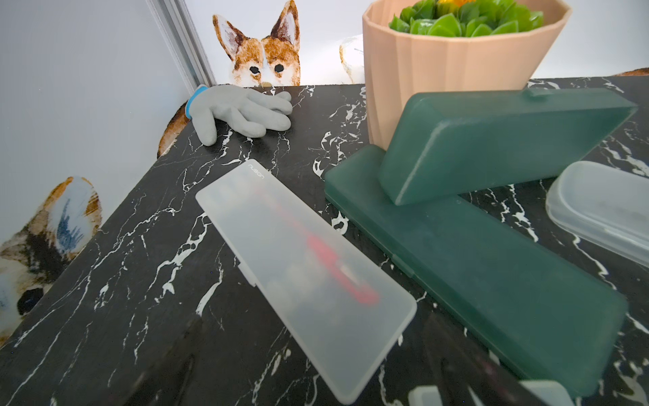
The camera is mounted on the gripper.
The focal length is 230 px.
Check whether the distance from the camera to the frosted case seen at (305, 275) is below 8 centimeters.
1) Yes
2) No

2

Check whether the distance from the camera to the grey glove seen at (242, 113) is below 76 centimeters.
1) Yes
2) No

1

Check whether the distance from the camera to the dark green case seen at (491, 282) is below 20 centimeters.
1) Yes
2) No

1

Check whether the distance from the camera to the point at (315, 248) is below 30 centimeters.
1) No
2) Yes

2

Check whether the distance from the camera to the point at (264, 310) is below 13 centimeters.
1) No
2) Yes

1

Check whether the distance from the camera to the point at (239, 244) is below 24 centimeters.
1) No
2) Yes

2

